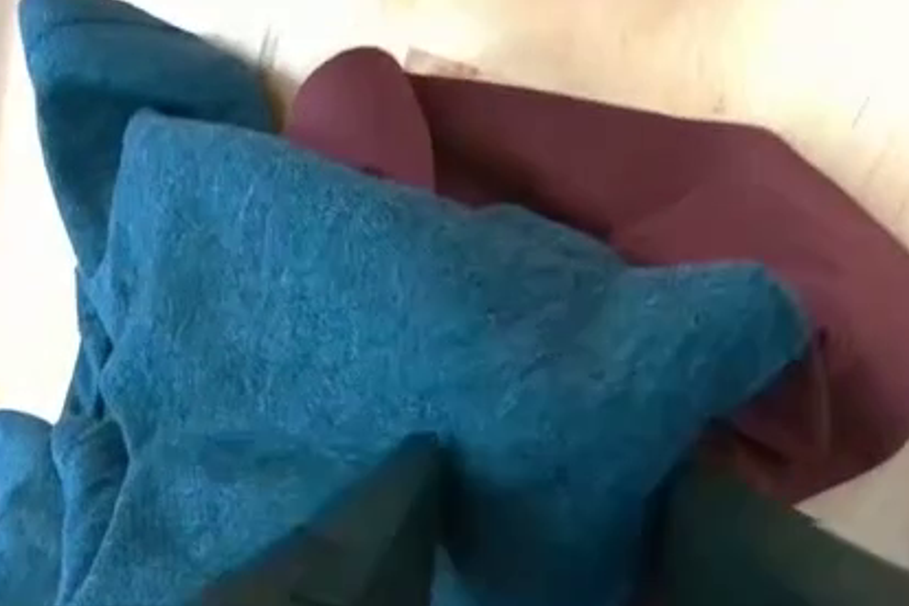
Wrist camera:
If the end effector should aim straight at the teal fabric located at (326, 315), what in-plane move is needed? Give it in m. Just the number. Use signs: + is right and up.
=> -0.036, +0.016
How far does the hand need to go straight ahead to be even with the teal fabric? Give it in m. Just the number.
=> 0.023
